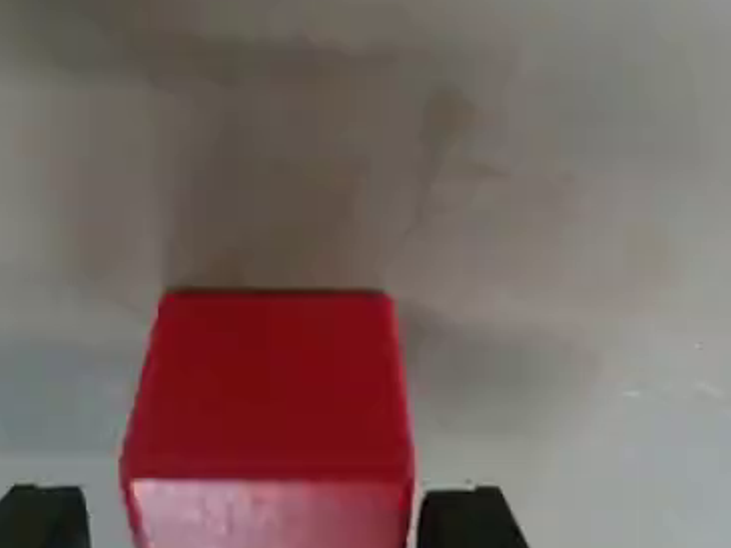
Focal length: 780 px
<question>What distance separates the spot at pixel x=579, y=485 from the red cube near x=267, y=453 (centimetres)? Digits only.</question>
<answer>11.2</answer>
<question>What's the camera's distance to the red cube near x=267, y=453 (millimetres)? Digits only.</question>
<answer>128</answer>
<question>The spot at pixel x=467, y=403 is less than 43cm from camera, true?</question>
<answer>yes</answer>
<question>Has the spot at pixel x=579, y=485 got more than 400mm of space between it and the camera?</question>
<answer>no</answer>
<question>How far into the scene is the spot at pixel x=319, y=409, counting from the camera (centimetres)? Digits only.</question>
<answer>13.8</answer>
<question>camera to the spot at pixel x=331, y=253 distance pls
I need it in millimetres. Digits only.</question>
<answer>160</answer>
